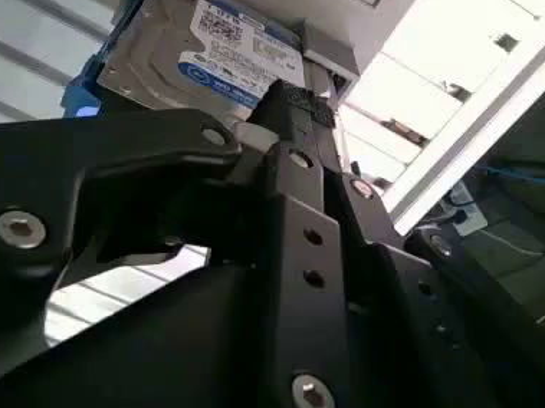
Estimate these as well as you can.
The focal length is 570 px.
Input: What's the range from the camera to the disk at (x=214, y=55)?
Output: approximately 0.236 m
Input: checking depth order, the spot at (x=529, y=180) or the spot at (x=84, y=313) nearer the camera?
Output: the spot at (x=84, y=313)
Input: Is the distance from the camera to the spot at (x=514, y=247) greater than the distance to the spot at (x=161, y=94)?
Output: yes
Input: Tell me how far into the scene the spot at (x=327, y=32) sits, measured from the camera.
Output: approximately 0.317 m
Input: Is it the spot at (x=542, y=66) or the spot at (x=355, y=224) that's closer to the camera?
Output: the spot at (x=355, y=224)
Input: distance from the disk at (x=214, y=55) to the spot at (x=161, y=94)?
Output: approximately 0.054 m
Input: Give an estimate of the distance between the spot at (x=84, y=313) and the spot at (x=514, y=247).
Output: approximately 1.319 m
